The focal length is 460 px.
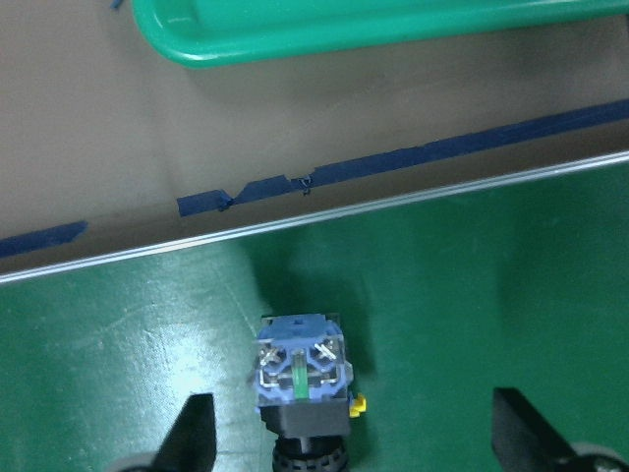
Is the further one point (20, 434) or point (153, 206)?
point (153, 206)

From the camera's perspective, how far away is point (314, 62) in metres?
0.230

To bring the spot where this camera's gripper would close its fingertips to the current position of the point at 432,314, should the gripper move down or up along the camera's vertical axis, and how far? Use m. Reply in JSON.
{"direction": "up", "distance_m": 0.026}

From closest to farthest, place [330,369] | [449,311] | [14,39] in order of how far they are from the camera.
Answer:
[330,369], [449,311], [14,39]

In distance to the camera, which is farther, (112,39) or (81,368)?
(112,39)

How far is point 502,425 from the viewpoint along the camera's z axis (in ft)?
0.449

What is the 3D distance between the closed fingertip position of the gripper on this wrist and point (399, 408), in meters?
0.039

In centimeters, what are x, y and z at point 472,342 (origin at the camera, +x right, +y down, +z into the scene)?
(6.3, 4.3, 18.5)

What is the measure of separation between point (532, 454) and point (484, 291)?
0.073 metres

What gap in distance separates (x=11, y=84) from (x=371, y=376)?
228mm

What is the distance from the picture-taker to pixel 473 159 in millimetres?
238

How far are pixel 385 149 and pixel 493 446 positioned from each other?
5.77 inches

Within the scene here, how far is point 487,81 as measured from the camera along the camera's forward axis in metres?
0.231

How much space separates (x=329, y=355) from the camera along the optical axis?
16.2cm

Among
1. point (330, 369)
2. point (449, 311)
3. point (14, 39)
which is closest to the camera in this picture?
point (330, 369)

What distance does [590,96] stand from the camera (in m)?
0.233

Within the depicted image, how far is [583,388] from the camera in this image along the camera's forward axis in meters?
0.187

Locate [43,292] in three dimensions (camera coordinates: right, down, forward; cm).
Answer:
(-10.7, 2.2, 17.9)

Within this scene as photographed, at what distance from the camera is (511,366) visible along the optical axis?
0.186 metres

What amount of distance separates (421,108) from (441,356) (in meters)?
0.124

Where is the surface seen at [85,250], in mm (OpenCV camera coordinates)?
(-125, 8, 247)

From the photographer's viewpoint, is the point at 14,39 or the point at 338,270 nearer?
the point at 338,270

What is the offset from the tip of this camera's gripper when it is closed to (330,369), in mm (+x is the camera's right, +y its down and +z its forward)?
(-7, -11, 1)

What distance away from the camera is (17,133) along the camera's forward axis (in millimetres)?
236

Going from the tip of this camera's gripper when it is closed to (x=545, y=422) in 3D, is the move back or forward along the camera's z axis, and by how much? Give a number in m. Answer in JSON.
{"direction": "back", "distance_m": 0.039}

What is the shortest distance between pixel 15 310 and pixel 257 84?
14.8 centimetres

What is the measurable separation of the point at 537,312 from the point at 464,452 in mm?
66
